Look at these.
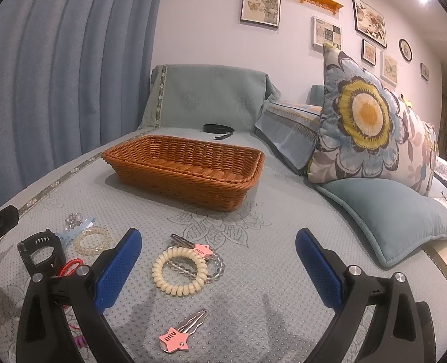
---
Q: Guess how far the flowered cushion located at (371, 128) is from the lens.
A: 330 mm
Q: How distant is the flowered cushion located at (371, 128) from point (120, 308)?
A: 545 mm
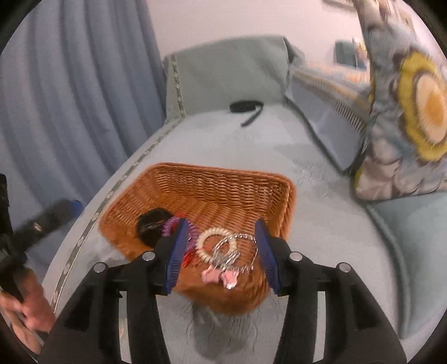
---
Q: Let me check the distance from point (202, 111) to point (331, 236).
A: 955 mm
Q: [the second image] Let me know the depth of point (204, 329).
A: 149 mm
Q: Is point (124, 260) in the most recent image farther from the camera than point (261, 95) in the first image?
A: no
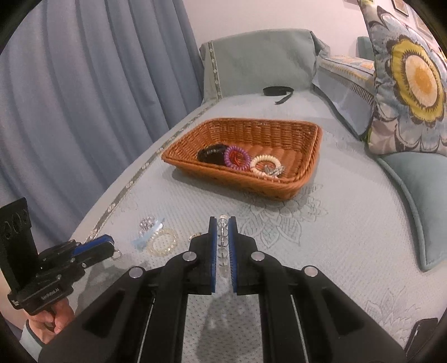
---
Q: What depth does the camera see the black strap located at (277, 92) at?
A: 844 mm
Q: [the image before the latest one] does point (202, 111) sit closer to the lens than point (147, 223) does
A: no
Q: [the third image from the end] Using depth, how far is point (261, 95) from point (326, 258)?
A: 1246 mm
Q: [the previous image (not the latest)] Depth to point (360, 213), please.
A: 239 mm
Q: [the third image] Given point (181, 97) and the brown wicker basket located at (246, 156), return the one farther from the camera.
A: point (181, 97)
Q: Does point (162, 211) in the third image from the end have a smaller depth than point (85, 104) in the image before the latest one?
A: yes
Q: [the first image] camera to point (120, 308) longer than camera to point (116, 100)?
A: no
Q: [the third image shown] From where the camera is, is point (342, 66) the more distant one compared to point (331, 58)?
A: no
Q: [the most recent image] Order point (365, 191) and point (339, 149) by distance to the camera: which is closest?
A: point (365, 191)
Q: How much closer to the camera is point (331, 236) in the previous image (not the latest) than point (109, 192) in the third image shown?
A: 219 mm
